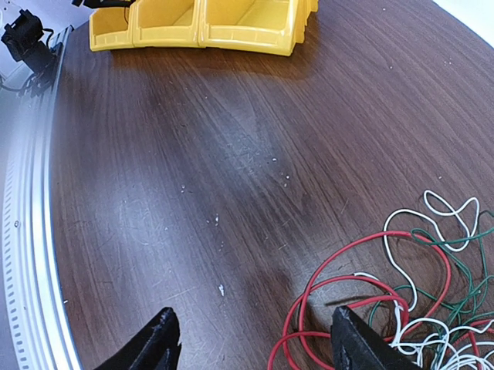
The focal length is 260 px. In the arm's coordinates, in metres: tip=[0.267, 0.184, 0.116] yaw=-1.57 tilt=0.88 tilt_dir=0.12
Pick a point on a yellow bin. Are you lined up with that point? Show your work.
Yellow bin: pixel (261, 15)
Going straight down, the gripper lands at: (275, 313)
Offset right in the picture ≈ 0.004 m
Offset up in the picture ≈ 0.388 m
Picture right, in the arm's axes = (cos(yaw), sin(yaw)) = (cos(-1.57), sin(-1.57)) = (0.001, -1.000)
Picture up, in the arm's axes = (-sin(yaw), cos(yaw)) = (1.000, 0.001)
Move = offset right × picture right + offset up × picture up = 0.004 × (0.001, -1.000) + 0.388 × (1.000, 0.001) = (0.388, -0.004) m
Goal = tip + move = (0.267, 0.184) + (0.388, -0.004) = (0.655, 0.180) m
Distance to move = √(0.388² + (-0.004)²) = 0.388 m
Lined up (within 0.02 m)? 0.388 ≥ 0.02, so no
